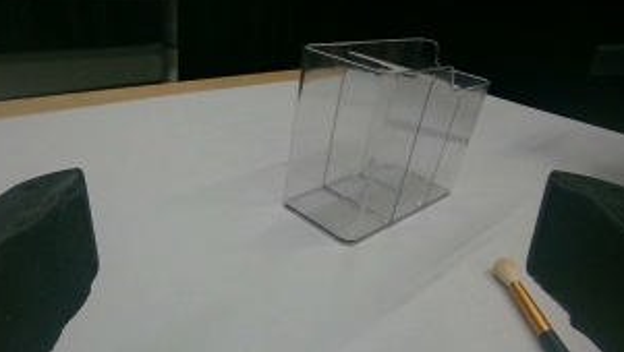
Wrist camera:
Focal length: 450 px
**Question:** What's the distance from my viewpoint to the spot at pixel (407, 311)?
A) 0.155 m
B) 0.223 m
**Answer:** B

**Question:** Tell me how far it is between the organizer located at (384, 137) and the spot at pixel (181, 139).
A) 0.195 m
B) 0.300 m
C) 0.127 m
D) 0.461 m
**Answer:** A

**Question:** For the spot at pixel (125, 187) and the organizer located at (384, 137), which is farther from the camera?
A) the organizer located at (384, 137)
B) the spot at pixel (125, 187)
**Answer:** B

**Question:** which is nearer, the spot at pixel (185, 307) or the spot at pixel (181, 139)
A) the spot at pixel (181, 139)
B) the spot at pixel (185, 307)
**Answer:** B

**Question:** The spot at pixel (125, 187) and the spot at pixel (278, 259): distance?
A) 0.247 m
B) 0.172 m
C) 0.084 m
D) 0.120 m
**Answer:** D

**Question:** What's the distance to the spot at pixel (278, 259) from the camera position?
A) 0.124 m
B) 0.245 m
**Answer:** B

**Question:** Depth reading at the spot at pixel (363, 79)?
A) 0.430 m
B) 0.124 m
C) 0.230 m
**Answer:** C

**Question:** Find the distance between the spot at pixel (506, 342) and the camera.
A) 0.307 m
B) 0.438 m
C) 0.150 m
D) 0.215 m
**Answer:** D

